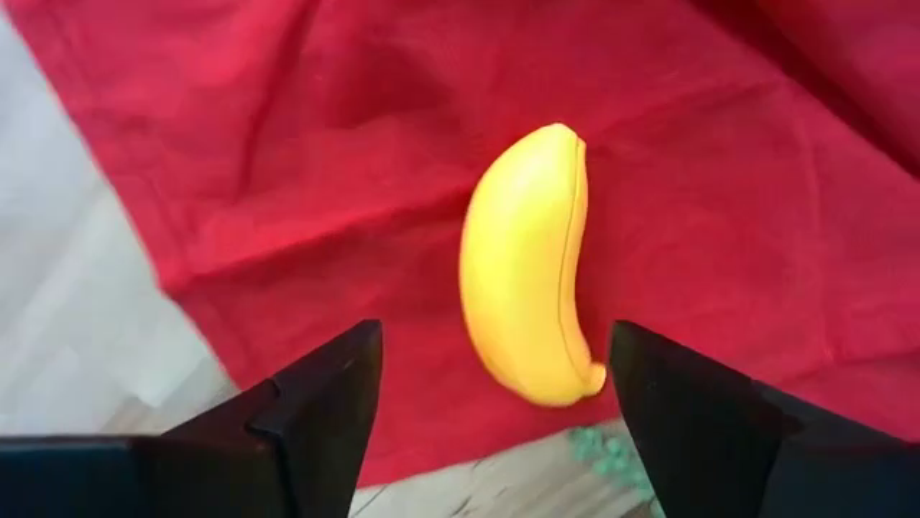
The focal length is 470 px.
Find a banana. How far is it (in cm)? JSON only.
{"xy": [528, 203], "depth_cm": 13.1}
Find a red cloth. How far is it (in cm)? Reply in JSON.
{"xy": [298, 124], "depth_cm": 15.2}
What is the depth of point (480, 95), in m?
0.142
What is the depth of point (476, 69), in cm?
13.9
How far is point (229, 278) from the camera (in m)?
0.170
